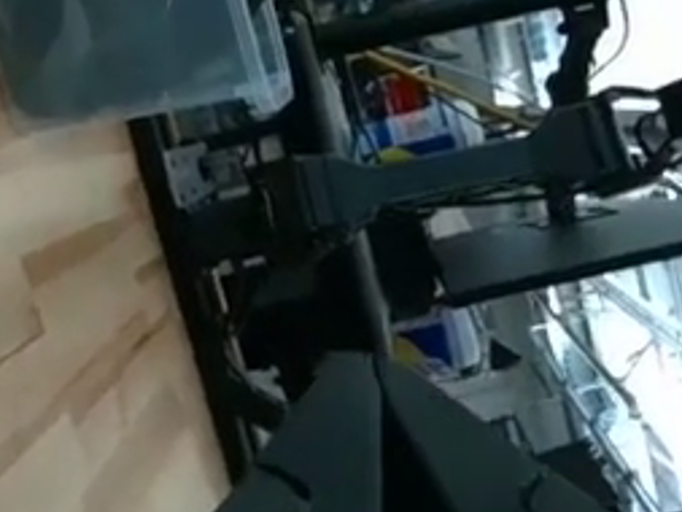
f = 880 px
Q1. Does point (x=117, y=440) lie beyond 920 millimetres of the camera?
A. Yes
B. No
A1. B.

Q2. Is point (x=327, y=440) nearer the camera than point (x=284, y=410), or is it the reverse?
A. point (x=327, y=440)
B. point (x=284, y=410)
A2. A.

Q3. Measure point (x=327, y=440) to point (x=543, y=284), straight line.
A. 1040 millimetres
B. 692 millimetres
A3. A.

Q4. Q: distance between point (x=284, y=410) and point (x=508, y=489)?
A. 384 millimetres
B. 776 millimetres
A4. B.

